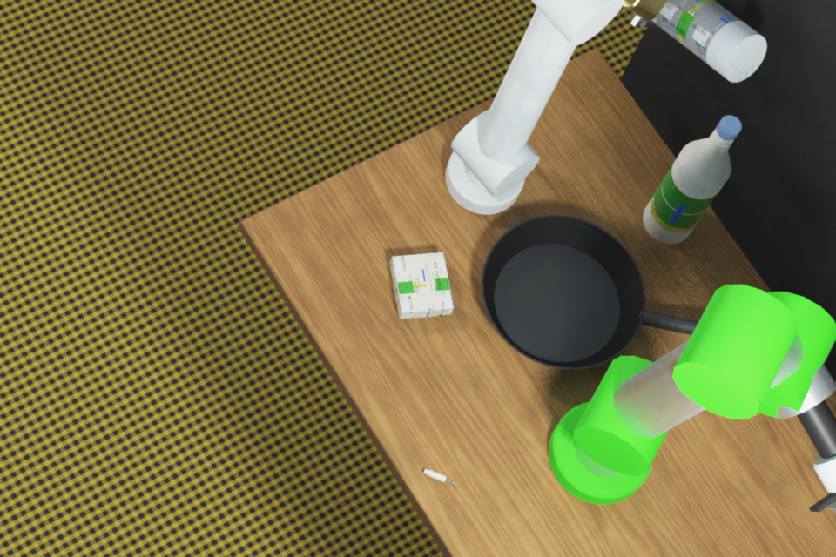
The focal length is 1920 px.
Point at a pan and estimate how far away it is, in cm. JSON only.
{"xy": [567, 293], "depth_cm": 277.7}
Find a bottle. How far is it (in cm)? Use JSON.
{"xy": [691, 184], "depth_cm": 267.9}
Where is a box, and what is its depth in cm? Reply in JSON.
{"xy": [421, 285], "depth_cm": 271.8}
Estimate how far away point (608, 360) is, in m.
2.70
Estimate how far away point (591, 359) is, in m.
2.72
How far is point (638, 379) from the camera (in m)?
2.42
